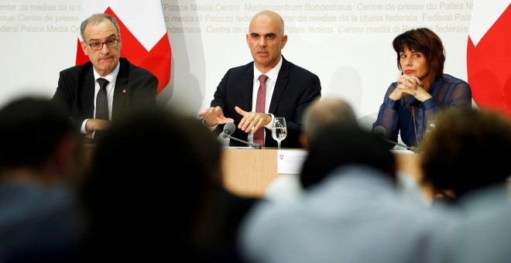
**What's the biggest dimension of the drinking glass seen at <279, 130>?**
12 cm

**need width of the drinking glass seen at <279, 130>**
6 cm

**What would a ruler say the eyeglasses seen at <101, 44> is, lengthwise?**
15 cm

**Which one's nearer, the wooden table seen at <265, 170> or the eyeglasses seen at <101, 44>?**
The wooden table

